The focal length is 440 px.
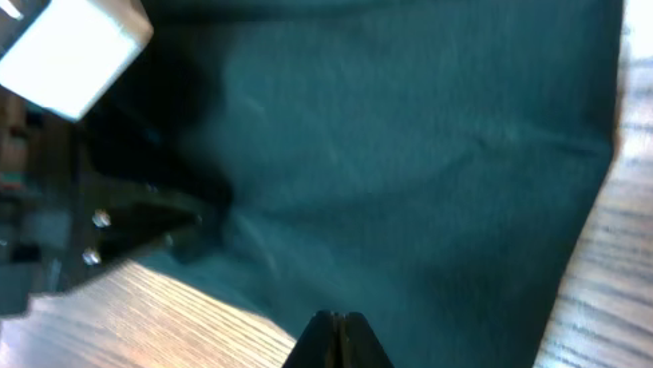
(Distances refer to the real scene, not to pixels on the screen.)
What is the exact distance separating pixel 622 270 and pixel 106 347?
1.228 ft

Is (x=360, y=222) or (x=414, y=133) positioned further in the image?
(x=360, y=222)

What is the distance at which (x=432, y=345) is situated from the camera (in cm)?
17.5

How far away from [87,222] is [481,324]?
0.158 m

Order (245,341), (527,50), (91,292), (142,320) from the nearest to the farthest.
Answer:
(527,50)
(245,341)
(142,320)
(91,292)

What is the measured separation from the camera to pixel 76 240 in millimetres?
170

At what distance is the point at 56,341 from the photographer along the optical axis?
426 millimetres

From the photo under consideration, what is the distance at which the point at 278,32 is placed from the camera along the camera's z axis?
0.604ft

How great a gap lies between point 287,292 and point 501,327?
0.329 feet

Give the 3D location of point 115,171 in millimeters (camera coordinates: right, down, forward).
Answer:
(-84, -5, 174)

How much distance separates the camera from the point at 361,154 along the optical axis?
0.177 meters

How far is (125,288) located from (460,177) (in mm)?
274

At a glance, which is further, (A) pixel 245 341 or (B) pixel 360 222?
(A) pixel 245 341

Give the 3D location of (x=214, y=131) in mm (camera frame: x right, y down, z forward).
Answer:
(-55, -26, 217)

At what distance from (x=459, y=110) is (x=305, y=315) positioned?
0.121 metres

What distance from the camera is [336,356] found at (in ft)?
0.274

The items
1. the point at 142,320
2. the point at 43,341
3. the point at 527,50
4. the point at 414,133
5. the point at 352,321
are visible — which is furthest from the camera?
the point at 43,341

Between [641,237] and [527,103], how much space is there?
0.055m

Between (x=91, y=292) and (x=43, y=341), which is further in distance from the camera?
(x=43, y=341)

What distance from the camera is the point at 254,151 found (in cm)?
20.9

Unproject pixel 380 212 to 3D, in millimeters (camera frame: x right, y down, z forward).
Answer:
(23, 12, 180)

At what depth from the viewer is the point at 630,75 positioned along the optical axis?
127 millimetres

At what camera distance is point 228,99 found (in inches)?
8.11
